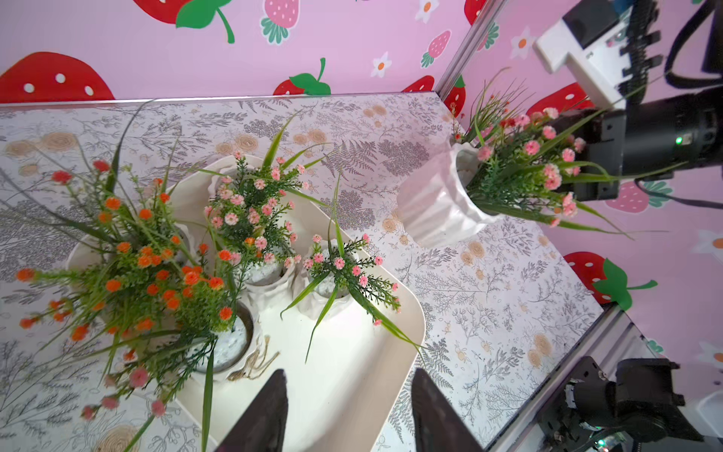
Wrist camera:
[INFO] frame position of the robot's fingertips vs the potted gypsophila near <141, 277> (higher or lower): lower
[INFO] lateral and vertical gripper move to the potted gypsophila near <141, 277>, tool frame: left 18 cm, down 4 cm
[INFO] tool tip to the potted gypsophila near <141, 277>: 21 cm
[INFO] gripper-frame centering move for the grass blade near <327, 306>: left 3 cm, down 9 cm
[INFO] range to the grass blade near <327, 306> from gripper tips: 17 cm
